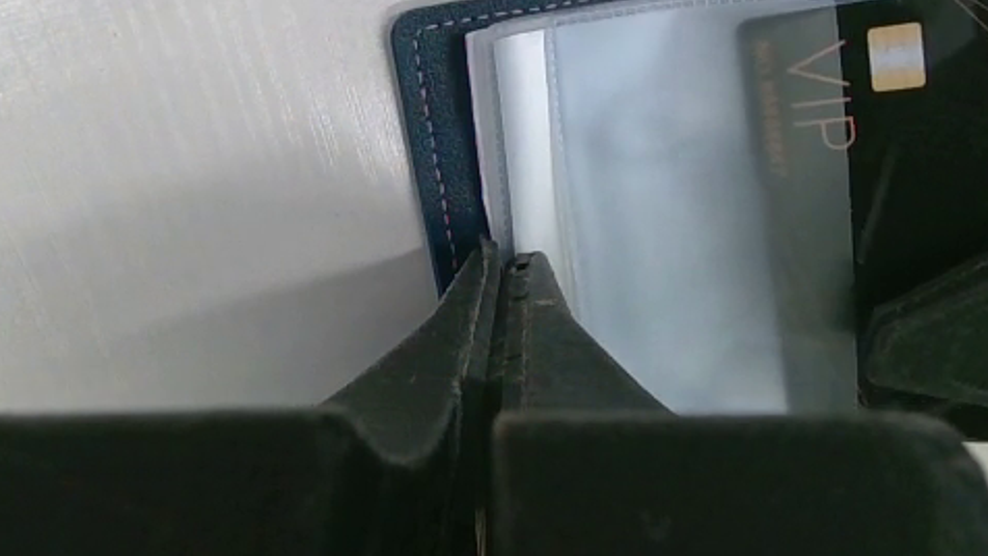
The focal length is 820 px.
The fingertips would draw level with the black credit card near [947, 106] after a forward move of 1.8 centimetres.
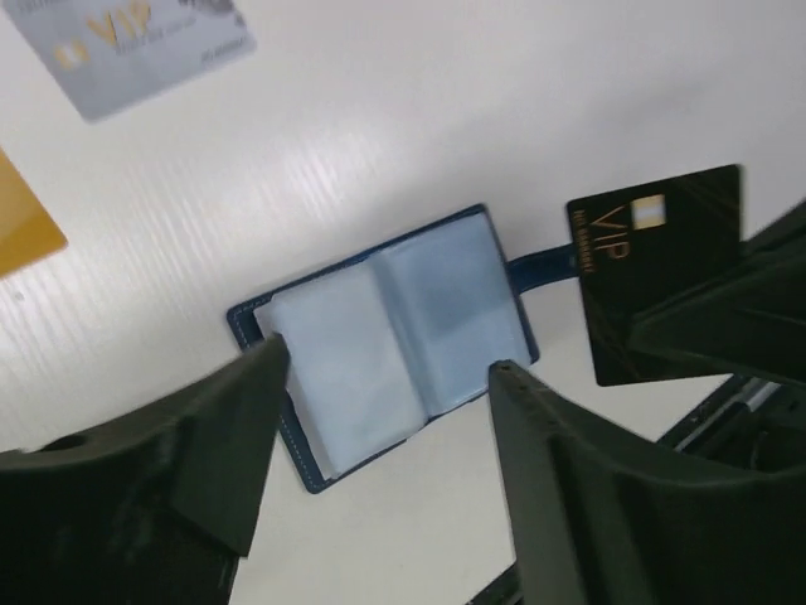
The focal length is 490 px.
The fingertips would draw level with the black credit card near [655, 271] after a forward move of 4.0 centimetres.
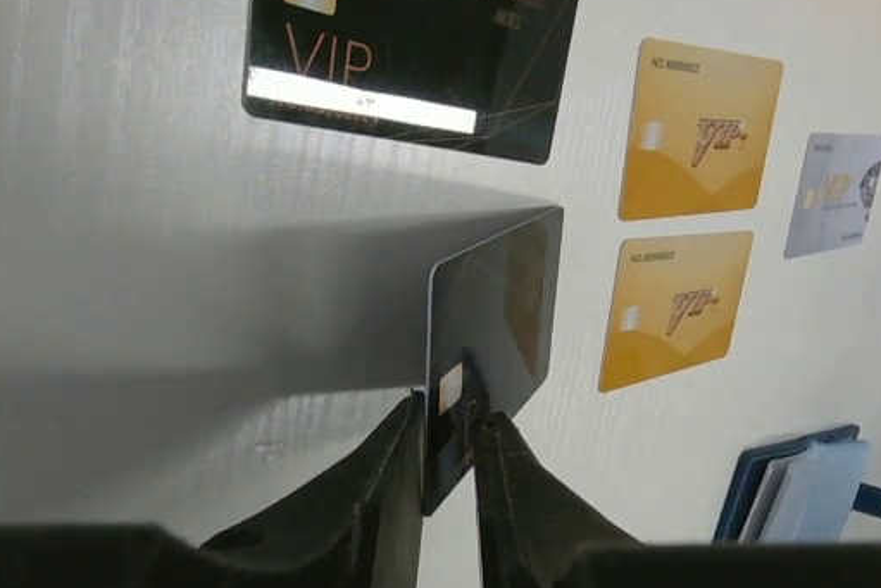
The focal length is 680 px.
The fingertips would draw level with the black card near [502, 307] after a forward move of 3.6 centimetres.
